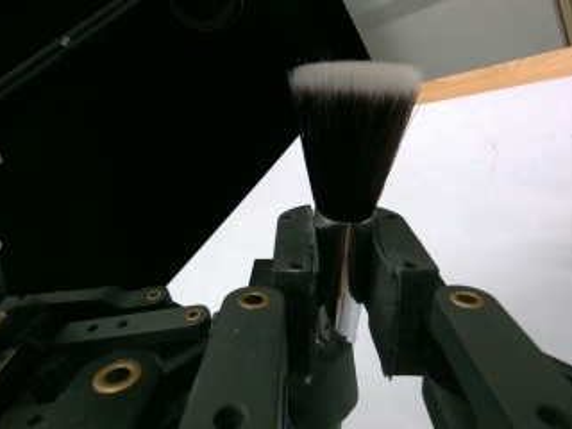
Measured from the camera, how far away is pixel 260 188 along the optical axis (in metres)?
0.598

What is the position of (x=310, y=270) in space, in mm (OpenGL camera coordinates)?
(5, -11, -73)

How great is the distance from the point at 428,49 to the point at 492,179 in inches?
57.24

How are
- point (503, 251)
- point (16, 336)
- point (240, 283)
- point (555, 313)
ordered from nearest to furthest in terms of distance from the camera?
point (16, 336)
point (555, 313)
point (503, 251)
point (240, 283)

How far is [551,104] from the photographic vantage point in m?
0.338

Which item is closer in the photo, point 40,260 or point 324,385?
point 324,385

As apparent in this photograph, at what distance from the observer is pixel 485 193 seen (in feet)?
1.015

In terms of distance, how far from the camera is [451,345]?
0.199ft

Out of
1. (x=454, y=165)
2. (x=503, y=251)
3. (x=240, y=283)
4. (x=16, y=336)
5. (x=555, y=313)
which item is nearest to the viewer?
(x=16, y=336)

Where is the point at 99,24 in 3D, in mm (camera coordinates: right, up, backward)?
(-515, 527, -1095)

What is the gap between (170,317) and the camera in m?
0.129

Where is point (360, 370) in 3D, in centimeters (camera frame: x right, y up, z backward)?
(5.2, -10.8, -26.5)

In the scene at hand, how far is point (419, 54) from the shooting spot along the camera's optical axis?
5.240 ft

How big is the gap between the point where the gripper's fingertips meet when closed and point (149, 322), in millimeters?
67

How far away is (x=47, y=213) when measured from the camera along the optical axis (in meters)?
1.086

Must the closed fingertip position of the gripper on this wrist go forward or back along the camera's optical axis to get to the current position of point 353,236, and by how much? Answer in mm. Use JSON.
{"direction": "back", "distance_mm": 25}

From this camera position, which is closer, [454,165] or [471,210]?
[471,210]

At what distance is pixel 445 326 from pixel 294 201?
44.1 centimetres

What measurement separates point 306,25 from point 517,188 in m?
1.364

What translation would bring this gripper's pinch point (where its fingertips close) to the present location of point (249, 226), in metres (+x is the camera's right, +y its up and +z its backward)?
(-0.063, -0.009, -0.417)

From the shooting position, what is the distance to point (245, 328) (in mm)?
61

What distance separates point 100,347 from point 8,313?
1.28 inches

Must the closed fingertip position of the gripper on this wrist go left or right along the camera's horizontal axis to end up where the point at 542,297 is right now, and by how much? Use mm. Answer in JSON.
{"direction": "right", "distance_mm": 139}

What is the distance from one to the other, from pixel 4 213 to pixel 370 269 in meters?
1.190

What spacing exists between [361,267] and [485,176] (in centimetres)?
28.4

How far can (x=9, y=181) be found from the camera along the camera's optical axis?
1025 millimetres
